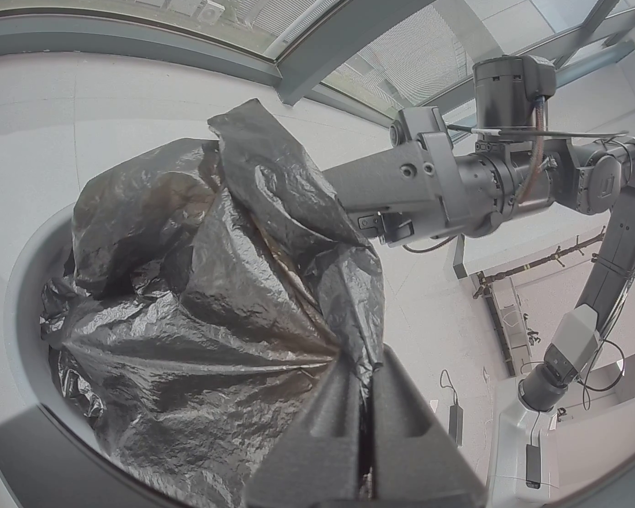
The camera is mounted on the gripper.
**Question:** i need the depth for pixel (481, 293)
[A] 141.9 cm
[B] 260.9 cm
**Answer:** B

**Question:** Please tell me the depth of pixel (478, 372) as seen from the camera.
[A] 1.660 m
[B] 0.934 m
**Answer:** A

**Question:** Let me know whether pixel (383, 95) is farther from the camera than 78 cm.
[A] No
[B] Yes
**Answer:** B

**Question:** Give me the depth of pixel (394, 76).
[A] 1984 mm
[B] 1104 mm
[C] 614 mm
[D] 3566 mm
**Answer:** B

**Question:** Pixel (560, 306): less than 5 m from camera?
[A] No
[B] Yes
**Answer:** B

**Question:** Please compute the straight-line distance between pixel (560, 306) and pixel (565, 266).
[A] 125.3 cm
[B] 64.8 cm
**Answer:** B

